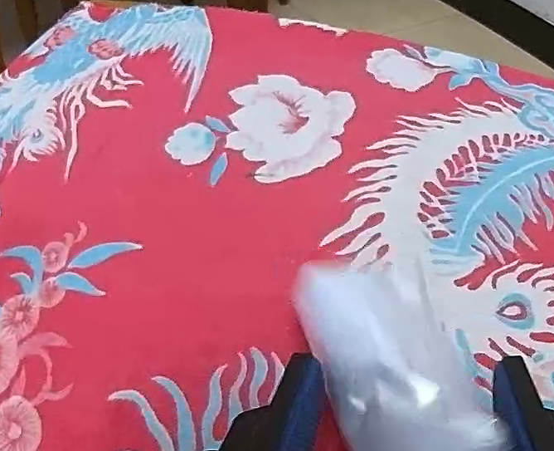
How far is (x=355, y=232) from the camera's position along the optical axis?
0.612 feet

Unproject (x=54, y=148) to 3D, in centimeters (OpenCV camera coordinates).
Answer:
(-10.4, -3.4, 21.8)

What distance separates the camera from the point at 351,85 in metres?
0.248

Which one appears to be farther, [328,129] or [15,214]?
[328,129]

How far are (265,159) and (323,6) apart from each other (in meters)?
1.469

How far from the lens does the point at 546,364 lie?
0.487 ft

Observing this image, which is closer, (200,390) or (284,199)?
(200,390)

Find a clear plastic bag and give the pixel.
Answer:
(399,380)

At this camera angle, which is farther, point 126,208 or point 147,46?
point 147,46

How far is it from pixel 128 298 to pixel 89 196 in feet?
0.175

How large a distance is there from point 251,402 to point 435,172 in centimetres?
12.4

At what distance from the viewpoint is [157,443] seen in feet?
0.447

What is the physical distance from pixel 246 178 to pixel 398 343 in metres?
0.105

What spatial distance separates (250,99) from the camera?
240mm

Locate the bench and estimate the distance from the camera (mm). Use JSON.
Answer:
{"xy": [133, 198], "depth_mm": 197}

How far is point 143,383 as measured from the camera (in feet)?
0.487

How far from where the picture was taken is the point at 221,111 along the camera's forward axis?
0.233 m

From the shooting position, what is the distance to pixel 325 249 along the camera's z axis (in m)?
0.181

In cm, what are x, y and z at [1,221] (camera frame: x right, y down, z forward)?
(-11.6, -0.2, 19.0)
